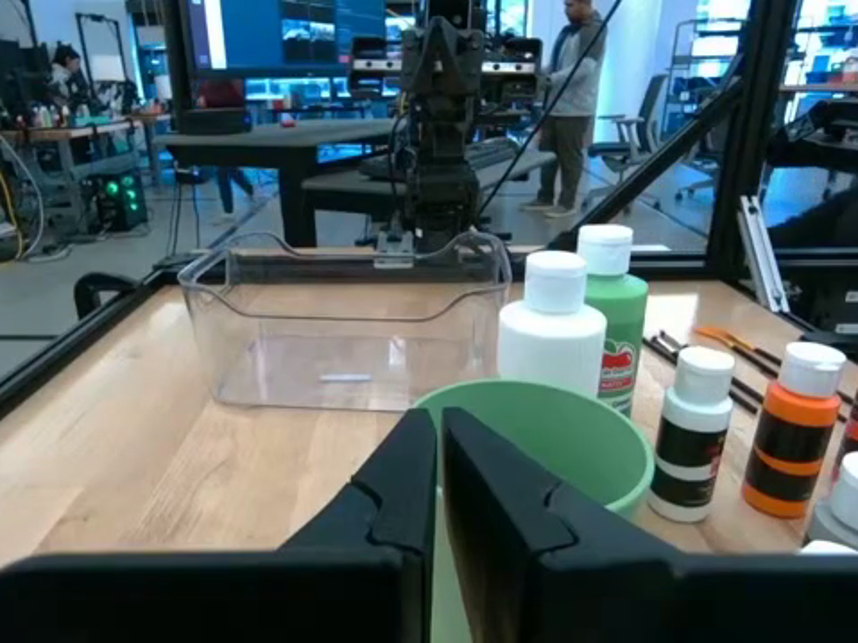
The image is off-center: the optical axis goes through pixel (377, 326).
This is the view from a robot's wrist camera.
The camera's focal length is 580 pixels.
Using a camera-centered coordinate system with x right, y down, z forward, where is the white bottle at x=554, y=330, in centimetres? 7.9, 0.2, 26.0
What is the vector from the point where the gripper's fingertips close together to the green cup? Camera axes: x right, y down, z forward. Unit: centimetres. 6.9, 2.5, 11.1
